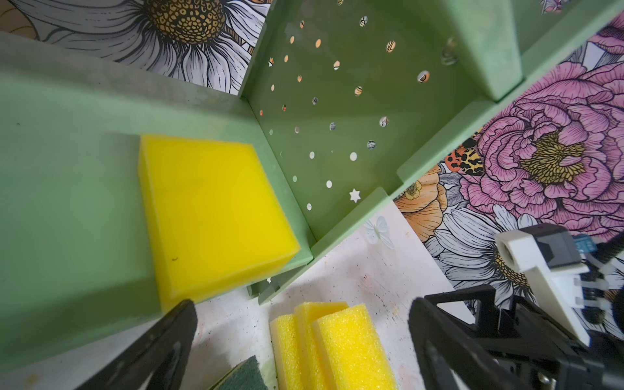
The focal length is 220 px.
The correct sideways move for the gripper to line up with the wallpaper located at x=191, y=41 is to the left.
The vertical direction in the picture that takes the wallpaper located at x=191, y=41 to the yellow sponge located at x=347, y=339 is down.
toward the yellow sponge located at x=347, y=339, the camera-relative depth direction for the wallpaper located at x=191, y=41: closer
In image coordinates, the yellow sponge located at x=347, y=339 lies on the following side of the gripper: right.
